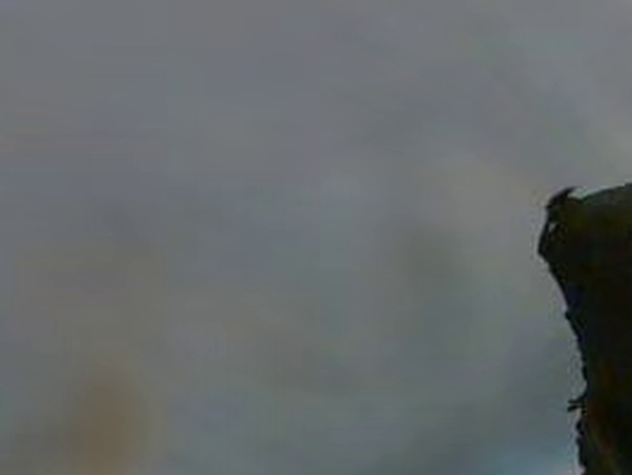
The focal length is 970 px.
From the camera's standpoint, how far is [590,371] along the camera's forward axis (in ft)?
0.331

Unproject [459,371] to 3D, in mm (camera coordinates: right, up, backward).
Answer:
(29, -28, -217)

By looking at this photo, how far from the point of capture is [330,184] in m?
0.202

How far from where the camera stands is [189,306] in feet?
0.588

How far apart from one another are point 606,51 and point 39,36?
14.0 centimetres

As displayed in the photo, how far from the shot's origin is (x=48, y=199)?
0.599ft

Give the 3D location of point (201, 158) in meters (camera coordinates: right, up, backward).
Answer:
(-0.023, 0.016, -0.195)

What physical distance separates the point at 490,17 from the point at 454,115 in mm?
38

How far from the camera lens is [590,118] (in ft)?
0.787

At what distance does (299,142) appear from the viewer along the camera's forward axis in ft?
0.670

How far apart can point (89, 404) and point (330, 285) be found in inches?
2.12

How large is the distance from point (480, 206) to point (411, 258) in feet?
0.073

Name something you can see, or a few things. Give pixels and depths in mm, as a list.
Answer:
- pillow (313, 77): 218 mm

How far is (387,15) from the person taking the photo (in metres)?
0.239

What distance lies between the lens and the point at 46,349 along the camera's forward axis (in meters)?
0.166
